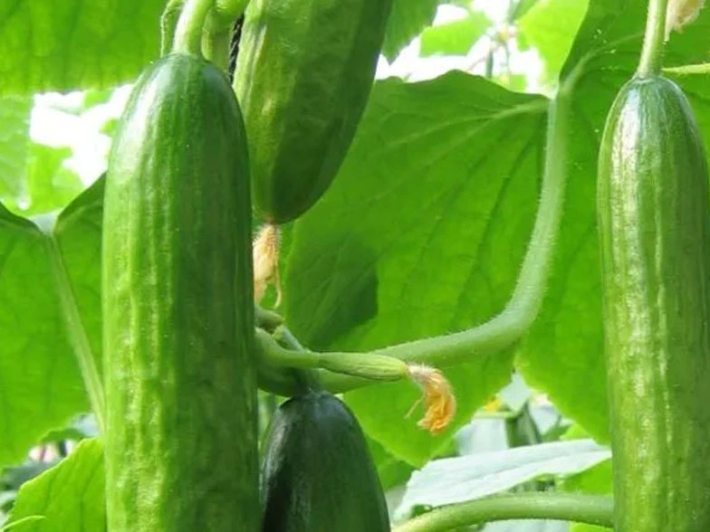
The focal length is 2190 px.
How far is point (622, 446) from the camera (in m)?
0.460
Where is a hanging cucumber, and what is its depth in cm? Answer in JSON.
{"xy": [178, 432], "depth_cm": 42.9}
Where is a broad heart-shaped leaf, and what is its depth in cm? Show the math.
Position in the image: (421, 238)
Edge pixels: (367, 431), (470, 78)
Size in pixels = √((470 - 367)² + (431 - 78)²) = 368 px
Real size ≈ 11.1 cm
Distance from the camera = focal length × real size / size in pixels = 2190 × 11.1 / 368 = 66.1 cm
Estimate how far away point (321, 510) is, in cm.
45.5
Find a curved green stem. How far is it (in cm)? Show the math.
Position in the image: (526, 281)
Edge pixels: (347, 390), (580, 67)
Size in pixels = √((580 - 347)² + (390 - 67)²) = 398 px
Real size ≈ 9.8 cm
Distance from the camera = focal length × real size / size in pixels = 2190 × 9.8 / 398 = 53.9 cm
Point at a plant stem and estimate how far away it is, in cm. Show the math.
Position in the image: (505, 513)
Edge pixels: (393, 529), (612, 500)
Size in pixels = √((612 - 393)² + (529 - 500)²) = 221 px
Real size ≈ 5.3 cm
Distance from the camera = focal length × real size / size in pixels = 2190 × 5.3 / 221 = 52.5 cm
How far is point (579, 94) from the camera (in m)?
0.646
